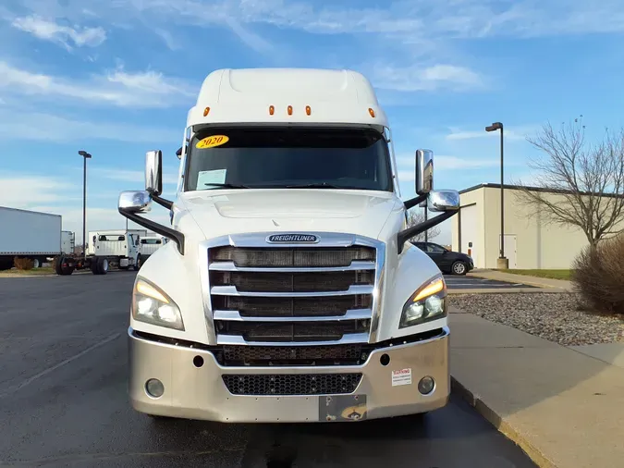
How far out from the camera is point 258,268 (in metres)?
3.56

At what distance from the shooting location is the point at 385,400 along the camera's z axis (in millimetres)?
3537

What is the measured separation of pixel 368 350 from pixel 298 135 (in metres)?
2.42

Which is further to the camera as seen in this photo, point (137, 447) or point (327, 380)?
point (137, 447)

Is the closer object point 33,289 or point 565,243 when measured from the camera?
point 33,289

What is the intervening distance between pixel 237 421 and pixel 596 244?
916 cm

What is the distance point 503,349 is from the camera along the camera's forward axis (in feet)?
24.3

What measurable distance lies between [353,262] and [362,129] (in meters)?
2.07

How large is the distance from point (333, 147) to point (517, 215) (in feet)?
105

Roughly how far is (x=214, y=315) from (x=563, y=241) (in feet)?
118

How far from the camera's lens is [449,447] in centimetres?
420

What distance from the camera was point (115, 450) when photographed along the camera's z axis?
4.12 m

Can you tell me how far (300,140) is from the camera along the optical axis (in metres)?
5.21

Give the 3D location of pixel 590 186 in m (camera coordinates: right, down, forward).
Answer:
(12.30, -2.10, 24.08)

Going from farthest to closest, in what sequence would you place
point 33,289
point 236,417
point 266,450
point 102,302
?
1. point 33,289
2. point 102,302
3. point 266,450
4. point 236,417

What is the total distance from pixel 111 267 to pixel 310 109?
36.8 meters

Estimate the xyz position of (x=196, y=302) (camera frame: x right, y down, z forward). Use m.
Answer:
(-0.76, 0.45, 3.57)

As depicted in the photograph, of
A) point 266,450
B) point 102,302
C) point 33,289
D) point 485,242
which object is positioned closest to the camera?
point 266,450

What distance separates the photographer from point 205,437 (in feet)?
14.5

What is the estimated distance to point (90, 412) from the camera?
5.07 meters

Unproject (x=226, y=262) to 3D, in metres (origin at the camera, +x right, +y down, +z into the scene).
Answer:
(-0.57, 0.19, 3.59)

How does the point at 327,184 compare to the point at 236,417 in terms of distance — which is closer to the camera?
the point at 236,417

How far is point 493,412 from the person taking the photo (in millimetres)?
4758
